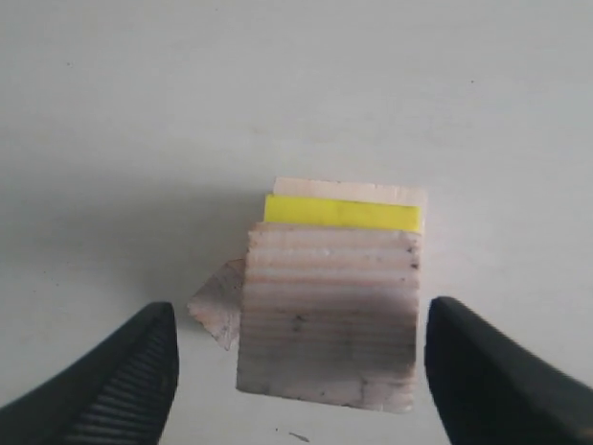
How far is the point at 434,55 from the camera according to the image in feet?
1.058

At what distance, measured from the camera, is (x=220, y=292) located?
299 mm

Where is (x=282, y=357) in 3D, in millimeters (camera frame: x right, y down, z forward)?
(-4, 38, 137)

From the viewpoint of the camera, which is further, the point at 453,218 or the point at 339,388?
the point at 453,218

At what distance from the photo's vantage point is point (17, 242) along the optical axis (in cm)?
37.3

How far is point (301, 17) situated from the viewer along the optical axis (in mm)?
340

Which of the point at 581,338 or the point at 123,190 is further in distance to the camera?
the point at 123,190

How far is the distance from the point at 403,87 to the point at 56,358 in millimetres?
323

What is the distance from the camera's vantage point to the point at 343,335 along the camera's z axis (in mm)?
134

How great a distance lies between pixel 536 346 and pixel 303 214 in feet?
0.678

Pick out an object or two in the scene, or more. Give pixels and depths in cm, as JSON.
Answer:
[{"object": "medium cube", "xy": [327, 313], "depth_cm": 13.5}]

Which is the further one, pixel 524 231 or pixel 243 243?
pixel 243 243

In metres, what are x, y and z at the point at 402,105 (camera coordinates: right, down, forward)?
(0.074, -0.081, 0.325)

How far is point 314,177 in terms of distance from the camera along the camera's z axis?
1.092 ft

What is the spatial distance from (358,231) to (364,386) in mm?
43

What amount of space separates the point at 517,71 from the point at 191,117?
230 mm

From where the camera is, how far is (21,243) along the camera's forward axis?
1.220 feet

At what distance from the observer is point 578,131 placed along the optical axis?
30.4cm
